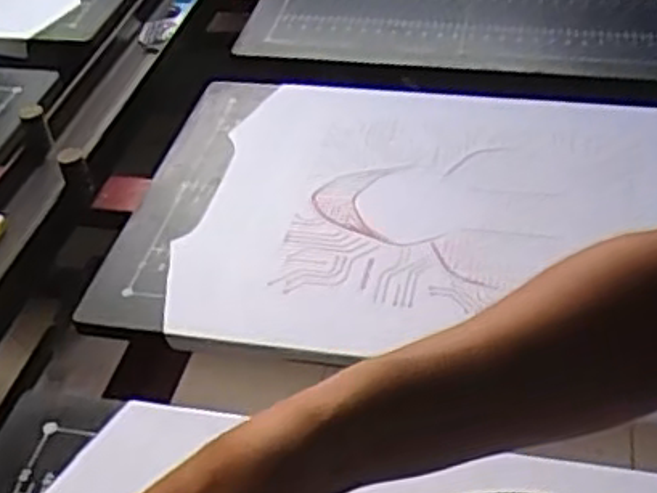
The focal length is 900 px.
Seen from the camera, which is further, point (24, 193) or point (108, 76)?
point (108, 76)

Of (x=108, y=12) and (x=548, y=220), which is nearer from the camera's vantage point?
(x=548, y=220)

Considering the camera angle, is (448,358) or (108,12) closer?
(448,358)

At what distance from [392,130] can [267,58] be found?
0.243 meters

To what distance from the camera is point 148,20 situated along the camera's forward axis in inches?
50.09

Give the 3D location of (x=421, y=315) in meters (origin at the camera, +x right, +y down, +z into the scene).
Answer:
(0.083, 0.061, 0.795)

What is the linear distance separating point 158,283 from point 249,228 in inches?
4.30

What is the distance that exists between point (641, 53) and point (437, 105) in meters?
0.288

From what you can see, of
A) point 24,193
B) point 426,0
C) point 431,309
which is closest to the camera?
point 431,309

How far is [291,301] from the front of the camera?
81.8 cm

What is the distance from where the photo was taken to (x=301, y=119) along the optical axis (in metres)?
1.062

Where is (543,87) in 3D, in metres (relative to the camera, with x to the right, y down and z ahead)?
(0.265, -0.196, 1.093)

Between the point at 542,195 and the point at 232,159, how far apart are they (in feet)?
1.127

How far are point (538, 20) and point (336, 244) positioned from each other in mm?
511

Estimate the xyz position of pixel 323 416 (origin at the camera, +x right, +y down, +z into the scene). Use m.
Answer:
(-0.002, 0.074, 0.391)

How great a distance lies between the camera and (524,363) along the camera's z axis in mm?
426

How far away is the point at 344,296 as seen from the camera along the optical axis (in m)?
0.819

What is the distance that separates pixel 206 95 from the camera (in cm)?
110.6

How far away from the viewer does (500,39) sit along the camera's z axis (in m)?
1.170

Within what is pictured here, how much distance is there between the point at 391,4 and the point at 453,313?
1.997 feet

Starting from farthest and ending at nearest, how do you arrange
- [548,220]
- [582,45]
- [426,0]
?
[426,0], [582,45], [548,220]

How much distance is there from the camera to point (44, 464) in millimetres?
729

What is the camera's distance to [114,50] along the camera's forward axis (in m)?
1.195
